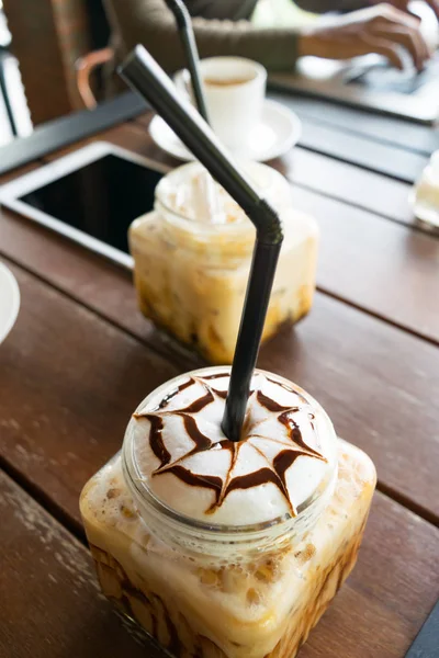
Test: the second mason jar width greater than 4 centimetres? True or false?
true
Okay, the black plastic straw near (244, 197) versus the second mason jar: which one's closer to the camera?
the black plastic straw
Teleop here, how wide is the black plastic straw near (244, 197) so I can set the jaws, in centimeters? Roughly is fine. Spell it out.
one centimetre
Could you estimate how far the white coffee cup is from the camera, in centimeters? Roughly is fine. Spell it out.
sixty-eight centimetres
